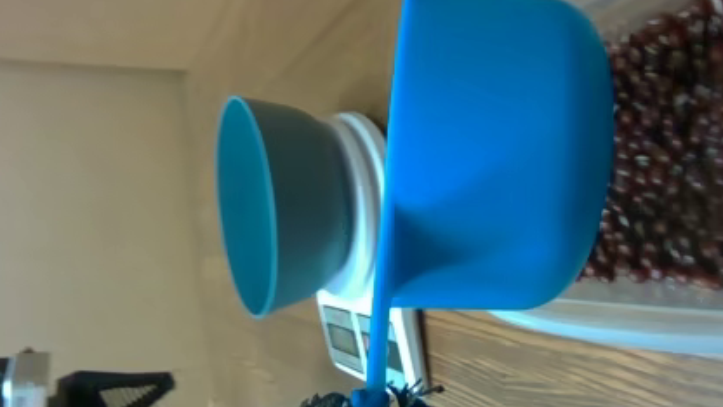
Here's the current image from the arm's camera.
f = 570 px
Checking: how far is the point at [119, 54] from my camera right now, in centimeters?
around 102.7 centimeters
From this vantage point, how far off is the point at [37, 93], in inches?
around 41.1 inches
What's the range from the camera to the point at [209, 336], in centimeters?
around 116.7 centimeters
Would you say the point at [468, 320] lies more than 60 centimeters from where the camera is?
nope
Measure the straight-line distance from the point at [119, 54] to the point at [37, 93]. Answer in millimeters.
around 167 millimeters
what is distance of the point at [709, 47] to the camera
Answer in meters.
around 0.167 meters
